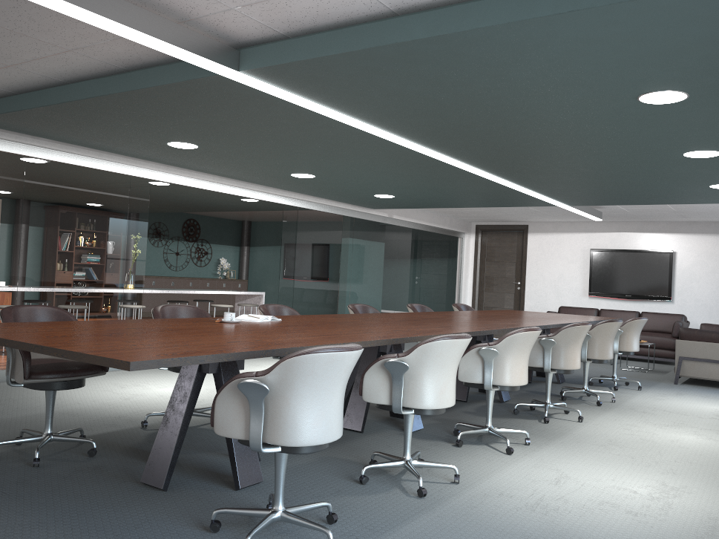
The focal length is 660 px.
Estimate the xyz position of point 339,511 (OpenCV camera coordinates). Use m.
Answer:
(-0.09, 1.04, 2.85)

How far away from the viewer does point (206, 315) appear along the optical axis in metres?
4.44

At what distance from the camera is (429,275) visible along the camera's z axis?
11474mm

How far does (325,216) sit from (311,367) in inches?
266

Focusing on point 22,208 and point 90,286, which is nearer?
point 22,208

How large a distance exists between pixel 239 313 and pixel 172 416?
714cm

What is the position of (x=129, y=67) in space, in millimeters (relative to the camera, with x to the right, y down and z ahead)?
(-1377, -1211, 3938)

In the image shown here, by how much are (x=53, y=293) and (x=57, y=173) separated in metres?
1.05

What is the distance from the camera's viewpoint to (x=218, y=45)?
3.26 m

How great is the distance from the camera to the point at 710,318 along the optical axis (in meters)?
10.3

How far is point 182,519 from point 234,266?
1327 cm

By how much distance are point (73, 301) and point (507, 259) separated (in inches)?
326

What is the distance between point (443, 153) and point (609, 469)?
2648mm

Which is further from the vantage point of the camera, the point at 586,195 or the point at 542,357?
the point at 586,195

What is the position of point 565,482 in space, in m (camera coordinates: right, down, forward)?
(1.08, 1.11, 3.45)

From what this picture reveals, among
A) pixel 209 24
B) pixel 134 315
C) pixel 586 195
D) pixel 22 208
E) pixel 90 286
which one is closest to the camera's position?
pixel 209 24

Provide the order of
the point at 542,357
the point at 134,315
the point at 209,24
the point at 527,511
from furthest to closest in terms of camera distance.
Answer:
the point at 134,315, the point at 542,357, the point at 209,24, the point at 527,511

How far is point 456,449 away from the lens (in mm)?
4003

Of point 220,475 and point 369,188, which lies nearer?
point 220,475

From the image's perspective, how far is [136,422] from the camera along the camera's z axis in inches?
167

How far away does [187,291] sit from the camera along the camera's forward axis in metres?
9.19

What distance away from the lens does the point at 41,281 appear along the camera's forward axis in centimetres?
568

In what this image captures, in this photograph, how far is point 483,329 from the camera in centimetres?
445
